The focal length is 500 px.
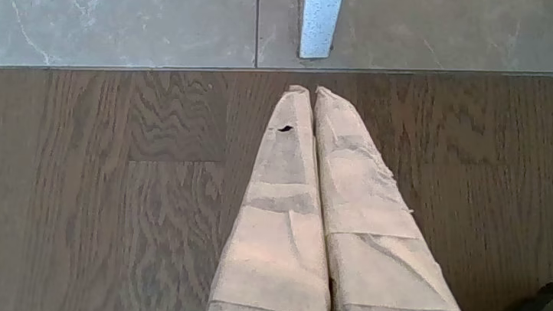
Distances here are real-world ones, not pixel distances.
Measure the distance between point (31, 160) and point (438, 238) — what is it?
1.848 ft

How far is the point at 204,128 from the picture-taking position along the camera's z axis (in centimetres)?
69.6

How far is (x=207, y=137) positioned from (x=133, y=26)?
0.207 m

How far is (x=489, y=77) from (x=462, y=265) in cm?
26.8

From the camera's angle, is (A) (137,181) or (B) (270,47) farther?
(B) (270,47)

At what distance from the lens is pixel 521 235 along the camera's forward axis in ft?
2.212

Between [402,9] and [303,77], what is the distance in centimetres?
18.5

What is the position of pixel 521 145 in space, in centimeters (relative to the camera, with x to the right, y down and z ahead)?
(33.9, -1.5, 69.7)

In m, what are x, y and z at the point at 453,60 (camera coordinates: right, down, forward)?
(0.255, -0.138, 0.721)

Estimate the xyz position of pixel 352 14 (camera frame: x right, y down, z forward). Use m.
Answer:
(0.112, -0.210, 0.735)

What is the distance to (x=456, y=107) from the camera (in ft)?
2.320

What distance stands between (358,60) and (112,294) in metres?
0.463

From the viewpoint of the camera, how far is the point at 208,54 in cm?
72.1

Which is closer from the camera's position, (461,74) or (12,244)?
(12,244)

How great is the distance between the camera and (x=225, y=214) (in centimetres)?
66.8

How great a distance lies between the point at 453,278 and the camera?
26.02 inches

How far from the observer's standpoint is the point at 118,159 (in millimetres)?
682

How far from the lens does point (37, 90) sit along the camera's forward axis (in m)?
0.702

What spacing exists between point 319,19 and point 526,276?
1.404ft

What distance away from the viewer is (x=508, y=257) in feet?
2.194

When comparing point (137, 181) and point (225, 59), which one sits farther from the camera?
point (225, 59)
